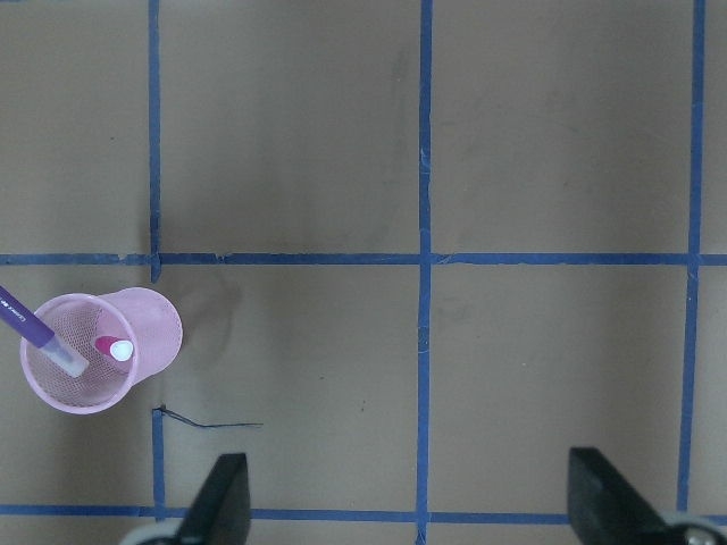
So how far away from us is the spot at pixel (x=634, y=237) in this picture, in centimetres?
46.9 centimetres
How far back from the lens is the spot at pixel (x=64, y=168), in centimetres?
48.3 centimetres
Between the spot at pixel (x=442, y=309) and the spot at pixel (x=453, y=151), what's the distance, in centimetres?
14.2 centimetres
Please tell me the depth of the spot at pixel (x=442, y=309) as seen from the camera. Use centimetres.
47.9 centimetres
What is the depth value of the spot at pixel (x=375, y=523), in centimetres?
49.2 centimetres
depth of the spot at pixel (x=88, y=343)
Use centimetres.
45.7 centimetres
Now find how far the spot at pixel (x=128, y=245) is from the spot at pixel (x=88, y=343). Use centimetres.
9.4 centimetres
